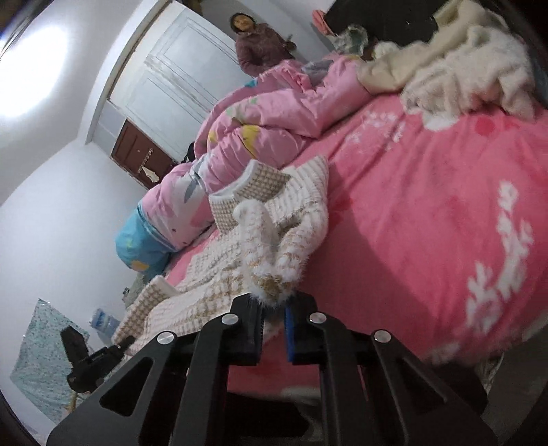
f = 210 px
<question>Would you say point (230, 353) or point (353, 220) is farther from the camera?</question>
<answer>point (353, 220)</answer>
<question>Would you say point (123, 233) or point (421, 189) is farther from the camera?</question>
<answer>point (123, 233)</answer>
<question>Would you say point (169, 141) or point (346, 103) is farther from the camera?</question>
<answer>point (169, 141)</answer>
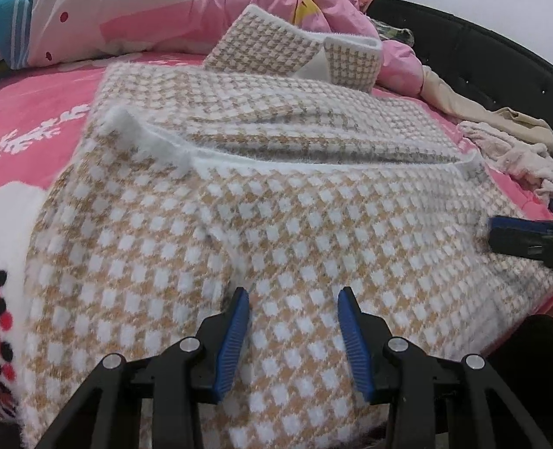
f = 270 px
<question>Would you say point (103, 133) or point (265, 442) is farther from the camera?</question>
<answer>point (103, 133)</answer>
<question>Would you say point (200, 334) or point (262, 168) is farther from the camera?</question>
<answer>point (262, 168)</answer>
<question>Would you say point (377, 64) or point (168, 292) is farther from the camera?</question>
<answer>point (377, 64)</answer>
